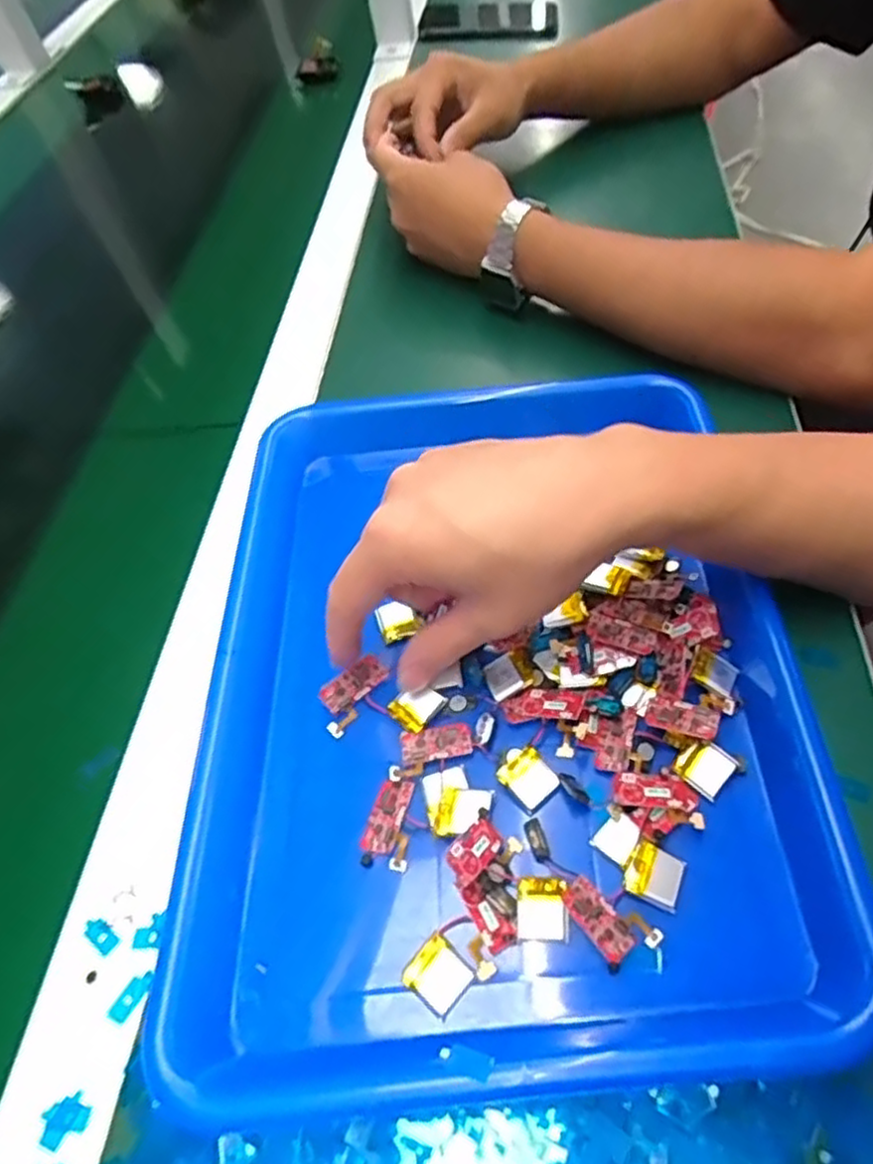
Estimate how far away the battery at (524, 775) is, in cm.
29.6
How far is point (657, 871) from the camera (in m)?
0.27
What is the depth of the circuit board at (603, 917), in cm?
26.4
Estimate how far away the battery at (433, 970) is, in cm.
25.6
